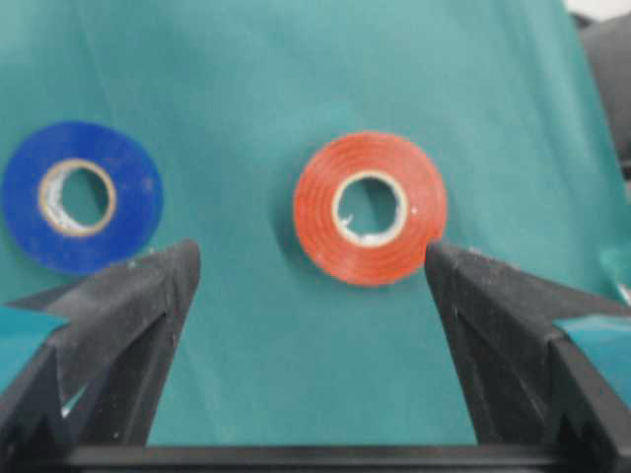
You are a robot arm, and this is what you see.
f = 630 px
depth check: the spot at pixel (x=100, y=115) vs the spot at pixel (x=147, y=353), which is farther
Tell me briefly.
The spot at pixel (x=100, y=115), I'd say.
how far away is the spot at pixel (x=245, y=214) from the camera in this shot
Answer in a sentence.
Its depth is about 0.328 metres.
What depth would a depth sensor at the camera report for the spot at pixel (x=356, y=330)? Answer in a sentence.
It's 0.332 metres away.
Tell me the distance from the viewpoint to the spot at pixel (x=257, y=306). Tell me briefly.
Roughly 0.331 metres.
Say how far the spot at pixel (x=257, y=306) is from the spot at pixel (x=245, y=214). Tell me briefly.
roughly 0.049 metres
Could you estimate how far the spot at pixel (x=520, y=356) is from the camera? Tell me briefly.
Around 0.107 metres.
